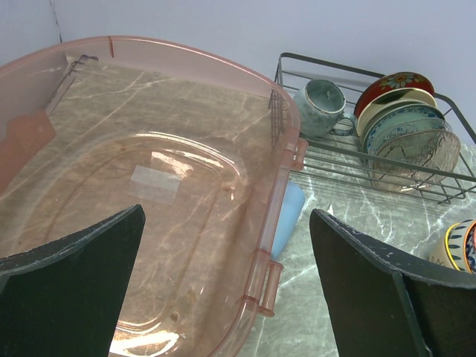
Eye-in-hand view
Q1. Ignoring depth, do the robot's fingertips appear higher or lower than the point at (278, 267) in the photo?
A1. In the photo, the robot's fingertips appear higher than the point at (278, 267).

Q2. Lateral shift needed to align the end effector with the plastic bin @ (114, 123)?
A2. Just about 21.4 centimetres to the left.

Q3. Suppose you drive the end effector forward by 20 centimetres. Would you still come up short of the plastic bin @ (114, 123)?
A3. yep

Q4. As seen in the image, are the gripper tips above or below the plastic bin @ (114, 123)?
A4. In the image, the gripper tips are below the plastic bin @ (114, 123).

